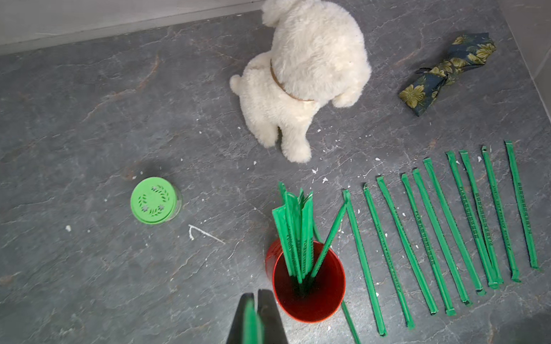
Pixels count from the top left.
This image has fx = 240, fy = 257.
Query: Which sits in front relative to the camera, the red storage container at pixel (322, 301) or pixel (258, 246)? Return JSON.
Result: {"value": "red storage container at pixel (322, 301)"}
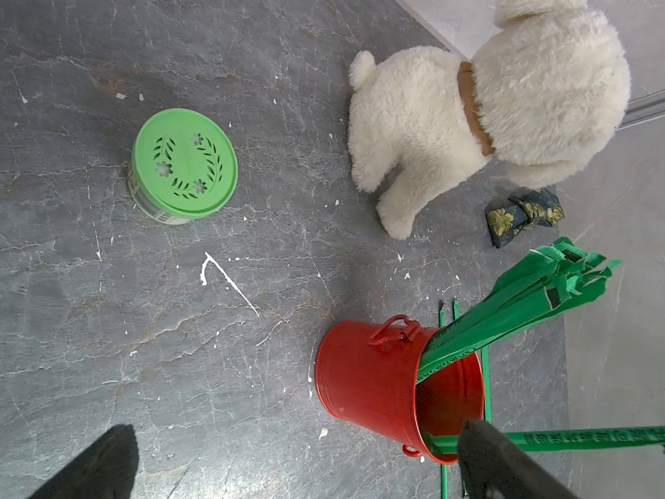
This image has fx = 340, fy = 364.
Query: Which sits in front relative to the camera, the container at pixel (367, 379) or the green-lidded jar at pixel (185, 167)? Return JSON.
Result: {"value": "green-lidded jar"}
